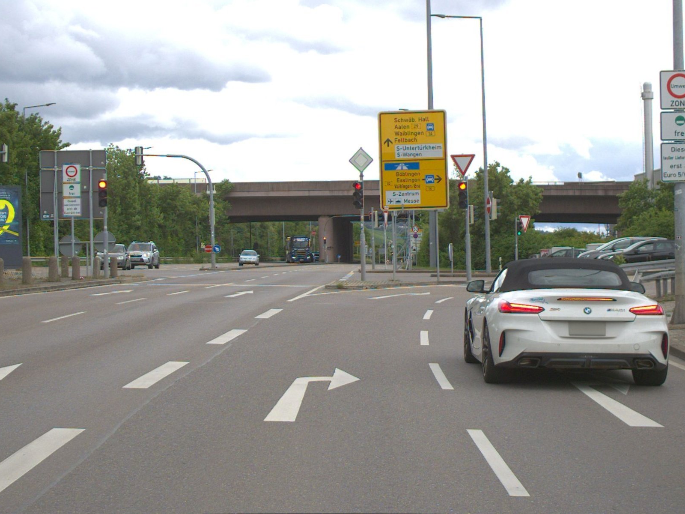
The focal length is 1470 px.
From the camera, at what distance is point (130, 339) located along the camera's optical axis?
20921mm

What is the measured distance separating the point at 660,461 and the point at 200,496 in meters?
3.44

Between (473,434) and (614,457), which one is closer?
(614,457)

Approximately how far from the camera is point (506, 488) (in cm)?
901

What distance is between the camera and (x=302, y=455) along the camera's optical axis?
10244 millimetres

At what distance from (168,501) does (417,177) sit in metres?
40.4

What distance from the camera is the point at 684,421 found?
12585 mm

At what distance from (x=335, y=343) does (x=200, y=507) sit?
12683 mm

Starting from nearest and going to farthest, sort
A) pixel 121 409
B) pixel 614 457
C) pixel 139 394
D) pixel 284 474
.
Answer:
1. pixel 284 474
2. pixel 614 457
3. pixel 121 409
4. pixel 139 394

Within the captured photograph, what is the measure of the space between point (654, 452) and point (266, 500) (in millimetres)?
3447

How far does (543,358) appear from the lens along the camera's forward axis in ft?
46.4

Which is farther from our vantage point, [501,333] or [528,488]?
[501,333]

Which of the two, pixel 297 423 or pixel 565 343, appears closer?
pixel 297 423

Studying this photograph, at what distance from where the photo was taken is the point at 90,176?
47.5m

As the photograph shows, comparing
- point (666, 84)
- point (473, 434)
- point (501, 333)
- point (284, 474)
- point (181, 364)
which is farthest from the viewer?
point (666, 84)

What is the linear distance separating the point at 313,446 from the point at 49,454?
1.91 metres

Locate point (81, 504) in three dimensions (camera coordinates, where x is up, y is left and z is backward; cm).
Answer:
(-139, 147, -828)

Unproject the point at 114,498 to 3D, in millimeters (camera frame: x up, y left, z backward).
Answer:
(-1390, 1326, -8495)

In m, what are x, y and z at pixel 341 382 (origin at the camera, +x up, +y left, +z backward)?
(-1.31, 0.01, -15.38)

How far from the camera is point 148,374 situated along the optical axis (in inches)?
620

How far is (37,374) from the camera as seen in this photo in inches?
618

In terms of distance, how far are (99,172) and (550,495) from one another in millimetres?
42726

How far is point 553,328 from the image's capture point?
14181mm
